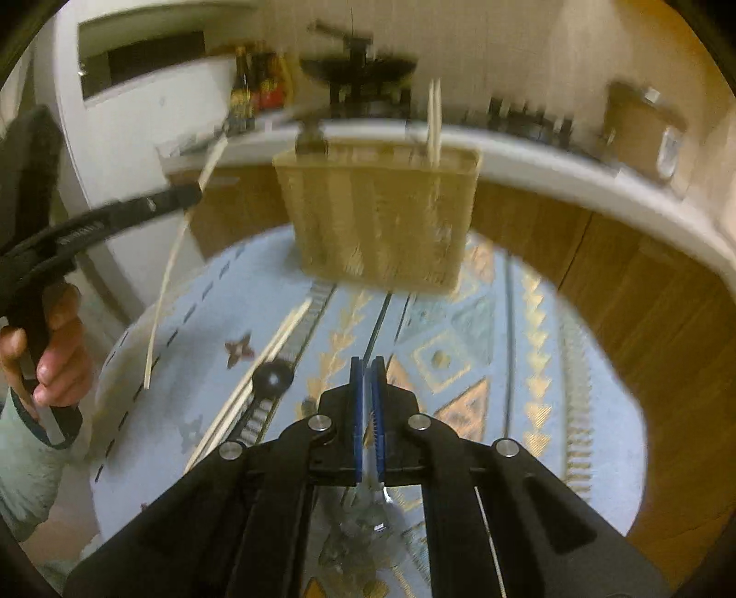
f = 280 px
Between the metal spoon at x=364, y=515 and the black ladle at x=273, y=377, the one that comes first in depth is the metal spoon.
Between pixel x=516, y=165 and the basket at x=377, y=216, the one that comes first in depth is the basket at x=377, y=216.
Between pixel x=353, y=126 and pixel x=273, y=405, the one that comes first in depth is pixel x=273, y=405.
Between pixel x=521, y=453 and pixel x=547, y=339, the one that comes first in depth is pixel x=521, y=453.
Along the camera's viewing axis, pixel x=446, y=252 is ten inches out.
